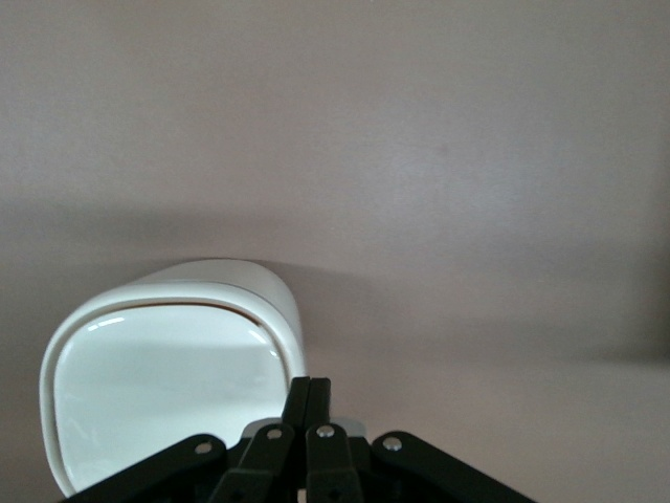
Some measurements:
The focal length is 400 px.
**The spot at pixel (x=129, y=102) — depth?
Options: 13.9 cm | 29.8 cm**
29.8 cm

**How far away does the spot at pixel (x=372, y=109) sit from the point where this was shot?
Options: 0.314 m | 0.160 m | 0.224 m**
0.314 m

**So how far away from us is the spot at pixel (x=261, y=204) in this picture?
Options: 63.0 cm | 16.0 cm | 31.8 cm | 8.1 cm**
31.8 cm

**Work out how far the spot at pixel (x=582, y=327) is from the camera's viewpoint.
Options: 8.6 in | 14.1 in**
14.1 in

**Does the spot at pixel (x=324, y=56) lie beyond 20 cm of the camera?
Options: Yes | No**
Yes

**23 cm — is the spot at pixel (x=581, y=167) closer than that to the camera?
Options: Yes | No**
No

